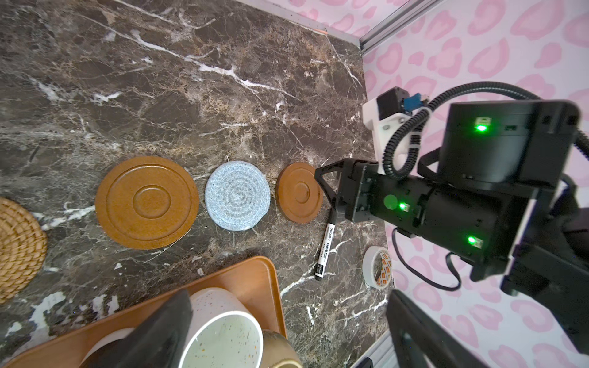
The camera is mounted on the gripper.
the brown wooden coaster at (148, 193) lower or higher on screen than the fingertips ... higher
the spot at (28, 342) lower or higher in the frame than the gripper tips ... lower
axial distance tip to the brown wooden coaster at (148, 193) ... 17 centimetres
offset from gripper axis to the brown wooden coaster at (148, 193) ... left by 18 centimetres, down by 4 centimetres
